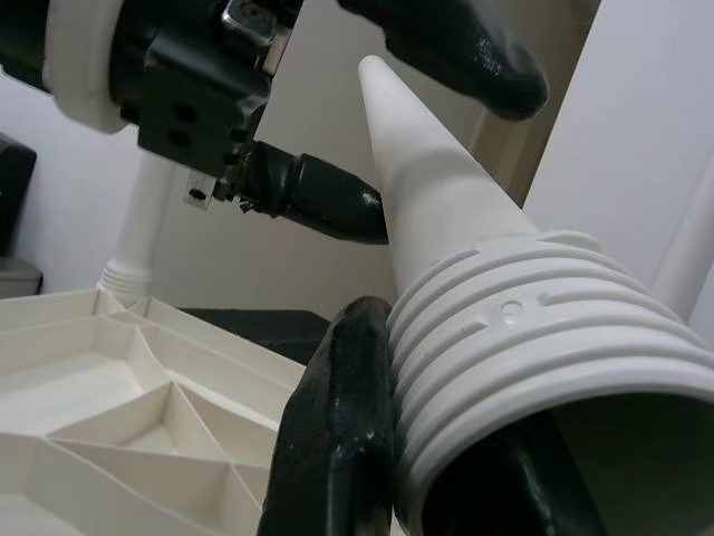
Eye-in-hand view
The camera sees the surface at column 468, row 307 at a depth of 63 millimeters.
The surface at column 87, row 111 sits 101 millimeters from the camera.
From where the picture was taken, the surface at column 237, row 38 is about 101 millimeters away.
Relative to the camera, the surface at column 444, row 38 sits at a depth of 94 millimeters.
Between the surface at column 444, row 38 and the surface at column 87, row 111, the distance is 80 millimeters.
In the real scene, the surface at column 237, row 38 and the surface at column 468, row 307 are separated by 80 millimeters, point to point.
